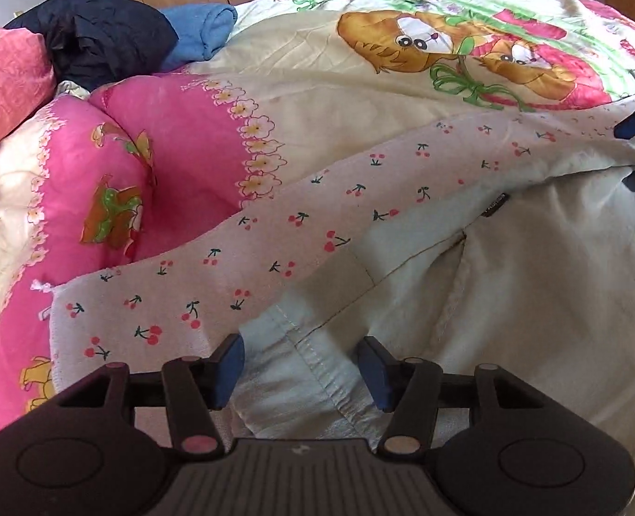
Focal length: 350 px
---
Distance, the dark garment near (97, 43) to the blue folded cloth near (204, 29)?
7.3 inches
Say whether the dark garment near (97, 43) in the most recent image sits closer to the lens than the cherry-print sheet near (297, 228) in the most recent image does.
no
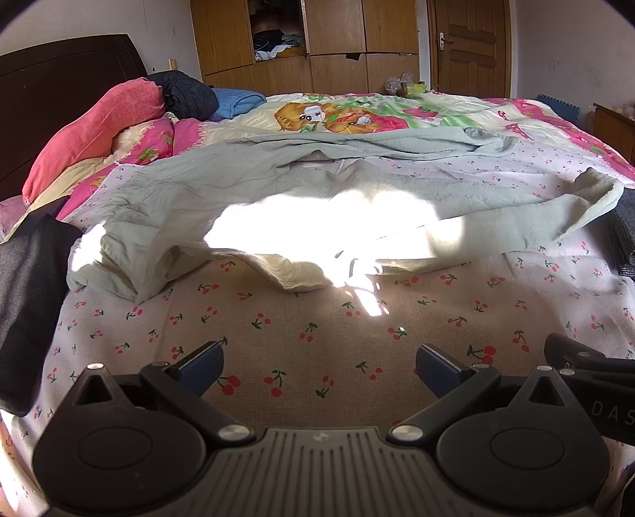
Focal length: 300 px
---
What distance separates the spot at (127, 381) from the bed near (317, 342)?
4.6 inches
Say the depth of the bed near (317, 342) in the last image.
6.9 inches
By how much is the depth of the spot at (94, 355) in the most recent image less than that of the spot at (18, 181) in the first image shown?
3.9 inches
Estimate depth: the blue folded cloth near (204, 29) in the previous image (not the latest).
17.1 inches
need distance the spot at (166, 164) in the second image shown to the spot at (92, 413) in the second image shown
21.2 inches
